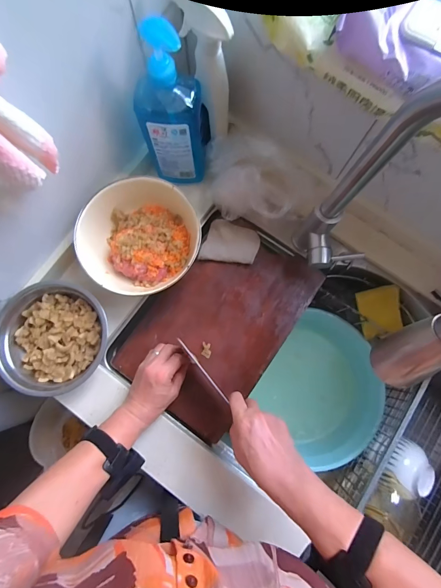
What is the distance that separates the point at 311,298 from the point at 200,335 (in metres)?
0.219

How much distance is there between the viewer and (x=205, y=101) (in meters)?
0.459

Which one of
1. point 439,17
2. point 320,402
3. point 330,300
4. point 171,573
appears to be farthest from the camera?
point 320,402

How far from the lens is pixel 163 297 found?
0.560m

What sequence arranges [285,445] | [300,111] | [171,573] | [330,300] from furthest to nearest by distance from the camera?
[330,300] → [300,111] → [285,445] → [171,573]

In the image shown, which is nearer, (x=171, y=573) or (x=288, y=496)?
(x=171, y=573)

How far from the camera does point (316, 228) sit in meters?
0.478

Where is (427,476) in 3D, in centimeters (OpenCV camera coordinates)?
(38.9, 34.3, 55.1)

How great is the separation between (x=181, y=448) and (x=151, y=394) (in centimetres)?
12.1

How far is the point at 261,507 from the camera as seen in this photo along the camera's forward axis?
18.33 inches

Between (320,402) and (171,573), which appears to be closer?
(171,573)

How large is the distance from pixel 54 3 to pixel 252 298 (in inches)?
18.32

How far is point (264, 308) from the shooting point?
0.556 m

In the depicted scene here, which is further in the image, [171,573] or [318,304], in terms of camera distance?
[318,304]

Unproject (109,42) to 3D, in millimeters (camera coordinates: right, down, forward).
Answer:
(-141, -322, 373)

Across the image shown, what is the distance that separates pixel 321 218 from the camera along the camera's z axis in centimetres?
45.3

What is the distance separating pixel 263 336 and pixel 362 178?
0.308 m

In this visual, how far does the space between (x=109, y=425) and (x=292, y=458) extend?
260 mm

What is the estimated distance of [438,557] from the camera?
552 millimetres

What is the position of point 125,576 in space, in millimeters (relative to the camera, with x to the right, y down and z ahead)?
(-76, 228, 235)

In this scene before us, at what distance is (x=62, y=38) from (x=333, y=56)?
302 mm

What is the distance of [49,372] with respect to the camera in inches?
19.21

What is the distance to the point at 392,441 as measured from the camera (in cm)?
54.0
